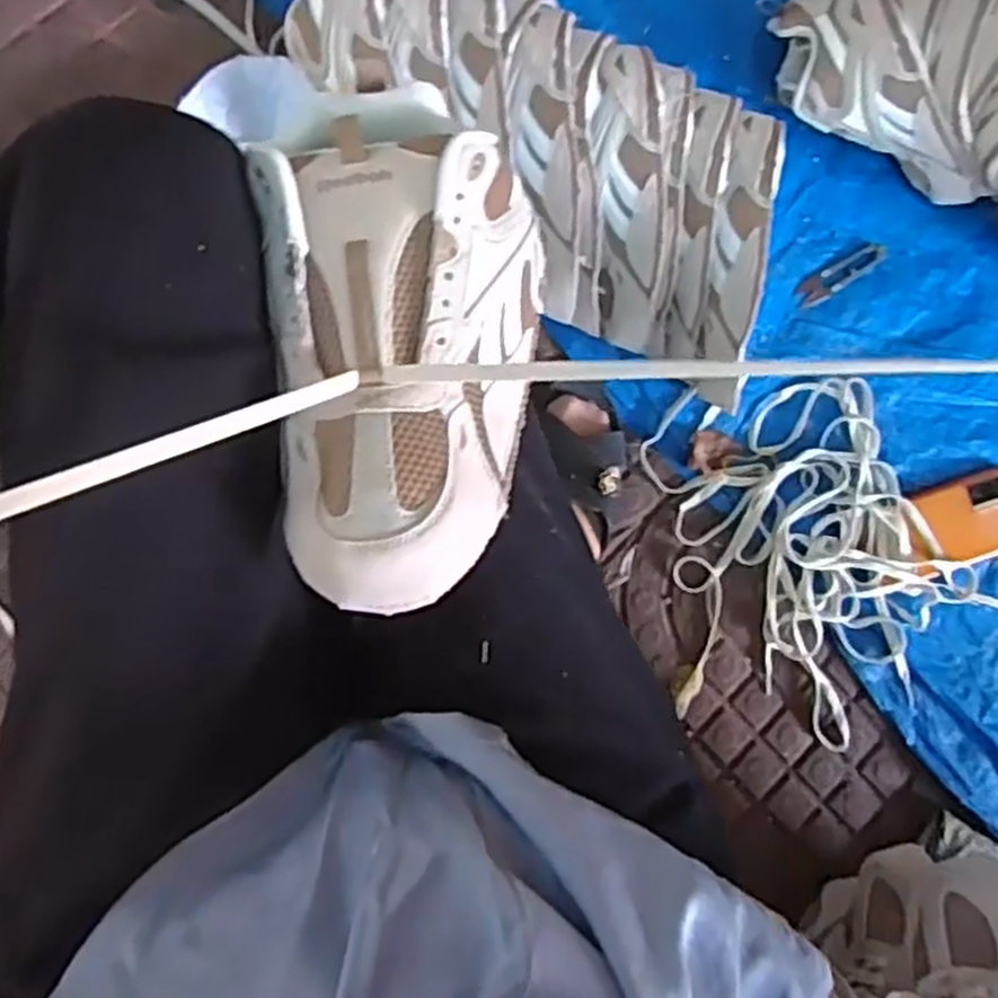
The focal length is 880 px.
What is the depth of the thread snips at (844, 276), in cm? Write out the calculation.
Edges: (797, 302), (881, 245)
True size ~ 9.6 cm
Size in the image = sqrt((881 - 797)**2 + (302 - 245)**2) = 102 px
Depth = focal length * true size / size in the image = 880 * 9.6 / 102 = 82.8 cm
